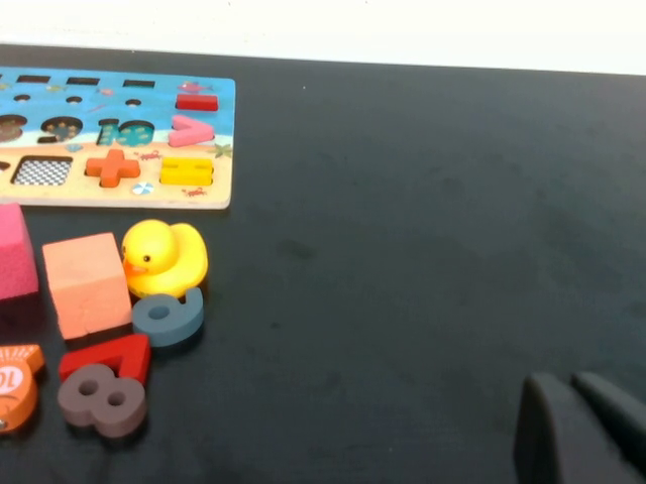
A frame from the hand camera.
the spot at (x=384, y=288)/the grey number at pixel (x=168, y=316) farther from lens ... spot at (x=384, y=288)
the orange cube at pixel (x=85, y=282) to the grey number at pixel (x=168, y=316) dist (meters) ... 0.04
distance from the spot at (x=336, y=162) to the duck at pixel (x=164, y=260) (meters) ... 0.16
depth at the orange cube at pixel (x=85, y=282) (meters) ... 0.26
closest between the spot at (x=52, y=228) and the duck at pixel (x=164, y=260) ... duck at pixel (x=164, y=260)
the spot at (x=274, y=422) depth (meters) ... 0.25
the spot at (x=336, y=162) depth (from camera) (meters) ... 0.40
